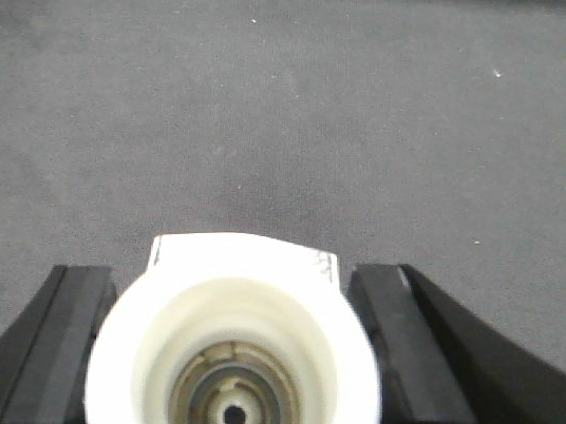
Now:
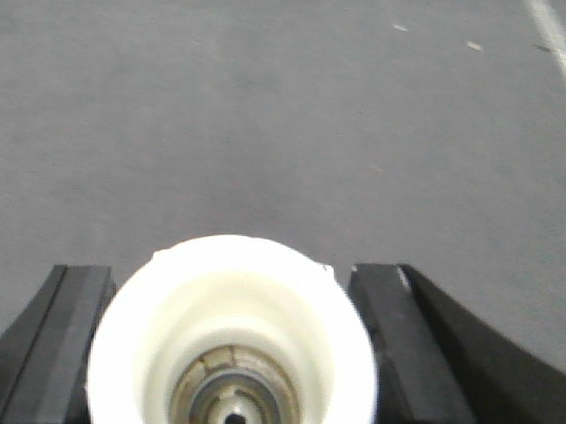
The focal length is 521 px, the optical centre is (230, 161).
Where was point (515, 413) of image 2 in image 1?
on the gripper
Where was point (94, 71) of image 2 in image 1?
[161, 98]
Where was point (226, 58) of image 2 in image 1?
[300, 93]
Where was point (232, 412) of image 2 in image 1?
moved
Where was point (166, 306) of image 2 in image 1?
moved
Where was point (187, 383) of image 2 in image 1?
moved
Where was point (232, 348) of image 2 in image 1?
moved
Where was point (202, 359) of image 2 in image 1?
moved
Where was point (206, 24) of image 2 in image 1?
[280, 54]
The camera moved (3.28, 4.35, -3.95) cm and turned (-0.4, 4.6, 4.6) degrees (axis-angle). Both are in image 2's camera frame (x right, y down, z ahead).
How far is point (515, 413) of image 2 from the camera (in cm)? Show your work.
Match in image 1: it moves with the camera, so can't triangulate
Depth by eye ≈ 7.6 cm
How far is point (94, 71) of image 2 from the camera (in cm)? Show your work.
Match in image 1: (161, 98)
Lens distortion: small
With the camera's turn undone = (161, 98) rotated by (0.4, -4.6, -4.6) degrees = (113, 101)
Parallax in y = 101 - 71 = 30 px
Pixels from centre = 101 - 161 = -60 px
Depth = (focal length · move down - pixels from centre · move ahead) / parallax = (521 · 4.35 - (-60) · (-3.95)) / 30 = (2266.35 - 237) / 30 = 2029.35 / 30 = 67.6 cm
